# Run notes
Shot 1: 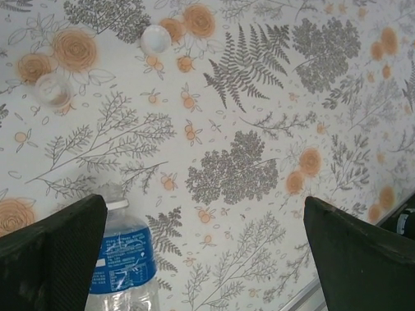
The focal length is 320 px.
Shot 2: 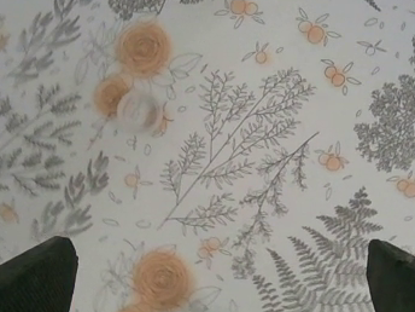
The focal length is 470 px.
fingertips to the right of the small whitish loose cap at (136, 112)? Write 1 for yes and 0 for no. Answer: 1
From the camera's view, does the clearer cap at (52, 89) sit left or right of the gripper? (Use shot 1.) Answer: left
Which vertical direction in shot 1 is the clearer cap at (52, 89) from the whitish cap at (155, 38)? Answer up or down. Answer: down
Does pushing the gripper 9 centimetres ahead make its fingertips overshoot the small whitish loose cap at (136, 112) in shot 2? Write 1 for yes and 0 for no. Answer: 0
